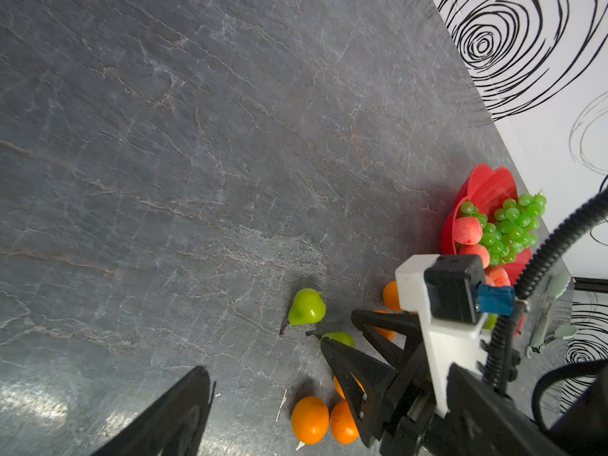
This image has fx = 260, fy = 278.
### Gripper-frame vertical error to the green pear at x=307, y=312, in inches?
down 2.8 in

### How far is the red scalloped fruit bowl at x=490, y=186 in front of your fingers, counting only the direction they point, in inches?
13.4 in

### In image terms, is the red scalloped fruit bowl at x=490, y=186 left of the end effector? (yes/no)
no

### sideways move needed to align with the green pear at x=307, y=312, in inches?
left 0.7 in

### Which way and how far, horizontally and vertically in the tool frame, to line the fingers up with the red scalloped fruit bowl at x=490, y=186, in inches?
right 10.4 in, down 1.5 in

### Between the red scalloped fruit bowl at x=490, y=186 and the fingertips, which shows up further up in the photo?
the red scalloped fruit bowl at x=490, y=186

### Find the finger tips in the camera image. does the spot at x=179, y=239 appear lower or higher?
higher

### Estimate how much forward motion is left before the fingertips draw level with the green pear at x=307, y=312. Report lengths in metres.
0.104 m

